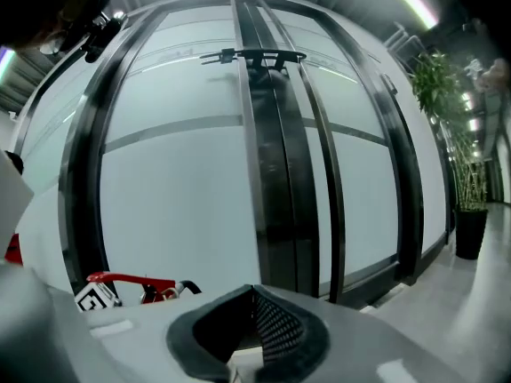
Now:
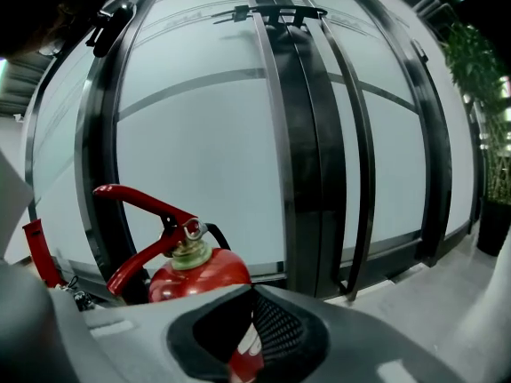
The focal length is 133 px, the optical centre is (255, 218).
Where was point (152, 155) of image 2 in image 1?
[132, 186]
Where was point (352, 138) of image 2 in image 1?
[321, 170]
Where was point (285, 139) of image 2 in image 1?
[257, 179]
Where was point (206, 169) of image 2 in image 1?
[184, 202]
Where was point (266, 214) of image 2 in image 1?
[241, 246]
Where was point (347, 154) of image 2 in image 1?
[317, 186]
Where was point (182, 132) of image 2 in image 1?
[162, 165]
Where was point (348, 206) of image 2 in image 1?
[320, 234]
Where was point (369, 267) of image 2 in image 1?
[345, 288]
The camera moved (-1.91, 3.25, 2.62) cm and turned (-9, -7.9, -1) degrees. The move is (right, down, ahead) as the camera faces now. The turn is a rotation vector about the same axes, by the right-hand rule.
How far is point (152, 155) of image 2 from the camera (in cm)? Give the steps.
Match in image 1: (132, 186)
Lens distortion: too large to triangulate
Depth by eye ≈ 34.9 cm
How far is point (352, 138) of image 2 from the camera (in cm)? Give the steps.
Match in image 1: (321, 170)
Lens distortion: too large to triangulate
Depth by eye ≈ 34.6 cm
